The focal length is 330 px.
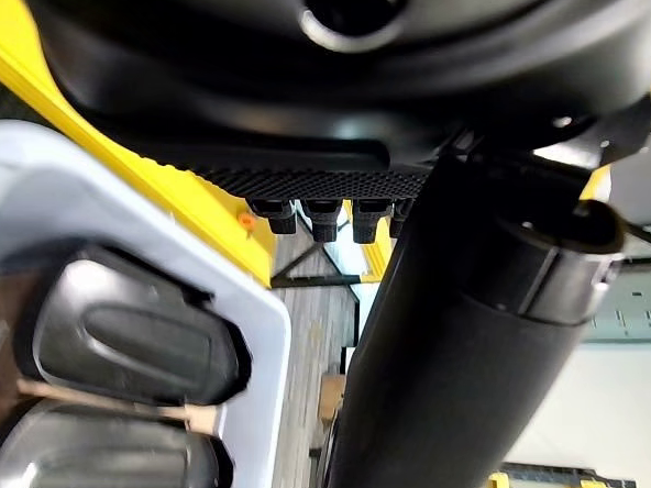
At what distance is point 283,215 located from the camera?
5.21 inches

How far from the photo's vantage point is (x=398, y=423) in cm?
5.2

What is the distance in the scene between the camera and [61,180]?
0.240 metres

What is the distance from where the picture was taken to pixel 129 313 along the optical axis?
307mm

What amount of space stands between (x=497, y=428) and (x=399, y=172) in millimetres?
48

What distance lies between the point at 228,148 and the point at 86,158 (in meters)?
0.232

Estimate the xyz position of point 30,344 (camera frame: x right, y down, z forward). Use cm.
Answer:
(-21.0, 7.2, 24.8)

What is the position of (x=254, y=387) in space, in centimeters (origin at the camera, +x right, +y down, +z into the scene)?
(-10.0, 20.4, 46.7)

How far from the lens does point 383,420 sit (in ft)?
0.175

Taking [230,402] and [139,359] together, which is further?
[230,402]

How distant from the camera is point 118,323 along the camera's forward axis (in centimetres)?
29.8

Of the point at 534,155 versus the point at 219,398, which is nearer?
the point at 534,155

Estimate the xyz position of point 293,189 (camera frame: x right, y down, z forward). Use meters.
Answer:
(-0.008, -0.013, 0.083)

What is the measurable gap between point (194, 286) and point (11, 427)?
0.190 meters

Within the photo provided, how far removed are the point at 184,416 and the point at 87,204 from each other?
23.9cm

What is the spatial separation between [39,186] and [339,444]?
0.273 metres

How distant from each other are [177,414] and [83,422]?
0.340 feet

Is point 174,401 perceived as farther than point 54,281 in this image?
Yes

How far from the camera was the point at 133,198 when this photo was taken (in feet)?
0.909

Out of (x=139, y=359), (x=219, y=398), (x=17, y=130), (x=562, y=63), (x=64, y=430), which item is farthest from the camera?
(x=219, y=398)

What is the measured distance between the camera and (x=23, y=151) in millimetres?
202

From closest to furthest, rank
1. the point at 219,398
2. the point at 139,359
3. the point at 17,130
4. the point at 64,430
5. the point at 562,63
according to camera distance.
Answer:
the point at 562,63 → the point at 17,130 → the point at 64,430 → the point at 139,359 → the point at 219,398

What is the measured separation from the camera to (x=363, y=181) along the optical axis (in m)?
0.075
